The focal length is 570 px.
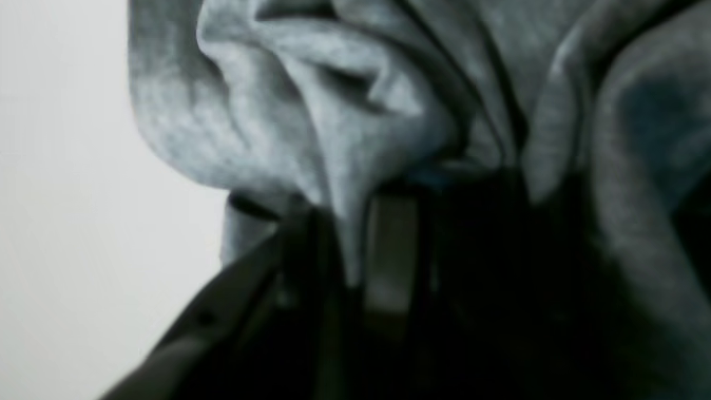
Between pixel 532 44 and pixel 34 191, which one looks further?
pixel 34 191

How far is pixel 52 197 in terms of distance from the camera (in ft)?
0.888

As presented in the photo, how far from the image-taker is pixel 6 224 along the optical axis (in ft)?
0.999

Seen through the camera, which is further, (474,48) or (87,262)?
(87,262)

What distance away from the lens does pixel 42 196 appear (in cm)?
27.5

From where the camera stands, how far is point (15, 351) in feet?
1.162

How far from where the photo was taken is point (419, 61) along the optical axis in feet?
0.375

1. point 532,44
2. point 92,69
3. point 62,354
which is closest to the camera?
point 532,44

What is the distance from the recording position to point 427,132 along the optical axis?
0.360 feet

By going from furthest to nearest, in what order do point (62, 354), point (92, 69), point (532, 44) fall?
point (62, 354)
point (92, 69)
point (532, 44)

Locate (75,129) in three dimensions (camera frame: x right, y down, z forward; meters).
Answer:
(-0.116, -0.029, 0.242)

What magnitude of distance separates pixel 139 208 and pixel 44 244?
0.293ft

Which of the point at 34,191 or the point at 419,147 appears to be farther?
the point at 34,191

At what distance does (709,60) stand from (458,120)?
42 mm

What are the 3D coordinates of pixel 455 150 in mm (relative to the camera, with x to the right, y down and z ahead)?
(19, -9, 114)

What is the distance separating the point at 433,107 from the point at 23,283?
29.5 centimetres

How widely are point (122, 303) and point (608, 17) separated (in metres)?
0.242

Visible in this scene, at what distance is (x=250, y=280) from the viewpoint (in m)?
0.097

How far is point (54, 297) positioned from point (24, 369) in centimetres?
9.4

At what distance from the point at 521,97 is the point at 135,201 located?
0.174 metres

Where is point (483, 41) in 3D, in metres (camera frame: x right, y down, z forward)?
(0.024, -0.029, 0.112)

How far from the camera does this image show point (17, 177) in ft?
0.924

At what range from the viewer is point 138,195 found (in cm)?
23.3
